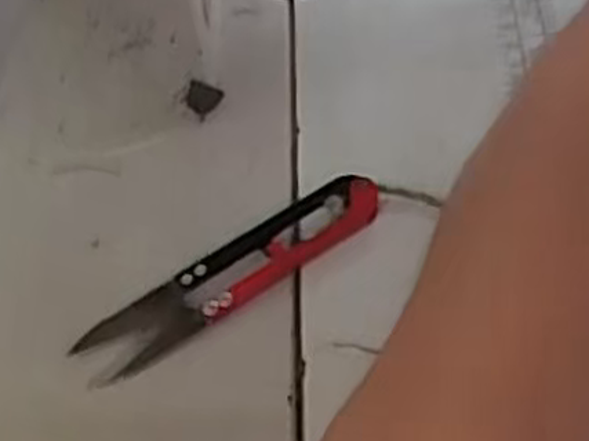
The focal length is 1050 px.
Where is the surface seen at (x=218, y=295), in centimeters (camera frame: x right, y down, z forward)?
(-2.3, 2.3, 31.7)

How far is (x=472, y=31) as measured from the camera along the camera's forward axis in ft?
1.279

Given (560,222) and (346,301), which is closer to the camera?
(560,222)

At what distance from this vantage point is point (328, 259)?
1.080ft

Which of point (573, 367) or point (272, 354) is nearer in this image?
point (573, 367)

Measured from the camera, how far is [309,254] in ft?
1.080

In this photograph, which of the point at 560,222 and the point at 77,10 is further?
the point at 77,10

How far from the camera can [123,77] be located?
0.340m

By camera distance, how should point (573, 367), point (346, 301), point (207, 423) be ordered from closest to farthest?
1. point (573, 367)
2. point (207, 423)
3. point (346, 301)

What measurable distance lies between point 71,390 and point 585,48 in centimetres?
17.7

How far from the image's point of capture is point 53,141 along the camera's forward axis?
35.4cm

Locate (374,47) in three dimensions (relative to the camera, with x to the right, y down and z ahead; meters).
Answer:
(0.031, -0.067, 0.408)

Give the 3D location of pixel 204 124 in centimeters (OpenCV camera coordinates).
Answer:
(-3.2, -3.4, 36.9)

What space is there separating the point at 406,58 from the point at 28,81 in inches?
5.75

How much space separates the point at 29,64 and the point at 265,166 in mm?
85

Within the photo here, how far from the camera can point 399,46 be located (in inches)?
15.91

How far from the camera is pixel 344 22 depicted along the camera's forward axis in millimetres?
411

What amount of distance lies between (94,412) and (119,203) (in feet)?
0.266

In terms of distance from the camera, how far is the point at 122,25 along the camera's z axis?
0.329 m

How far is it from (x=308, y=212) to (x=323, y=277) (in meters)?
0.024

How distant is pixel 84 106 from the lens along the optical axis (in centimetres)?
34.4

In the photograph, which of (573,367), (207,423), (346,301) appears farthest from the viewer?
(346,301)
